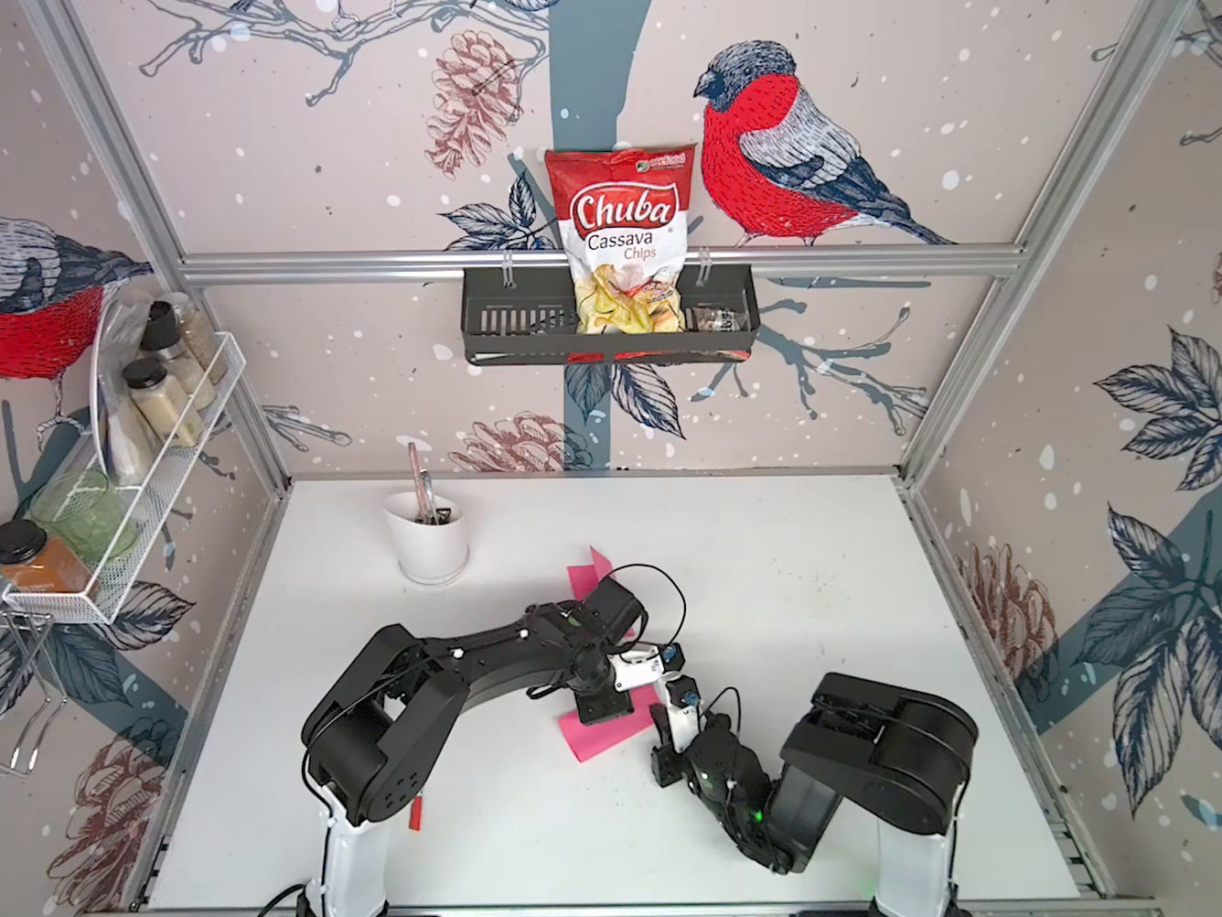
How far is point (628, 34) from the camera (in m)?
0.78
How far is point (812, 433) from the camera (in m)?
1.24
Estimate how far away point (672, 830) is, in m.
0.84
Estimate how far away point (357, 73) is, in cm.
79.8
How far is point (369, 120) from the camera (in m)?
0.82
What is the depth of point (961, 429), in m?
1.15
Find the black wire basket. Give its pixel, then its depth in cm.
(506, 310), 96.4 cm
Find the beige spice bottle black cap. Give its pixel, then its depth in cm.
(148, 381), 76.1 cm
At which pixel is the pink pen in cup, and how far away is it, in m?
(422, 487), 1.058 m
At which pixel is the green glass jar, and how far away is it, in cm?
(84, 508), 70.8 cm
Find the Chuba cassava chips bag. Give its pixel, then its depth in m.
(623, 210), 0.812 m
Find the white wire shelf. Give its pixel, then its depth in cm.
(158, 372), 77.1 cm
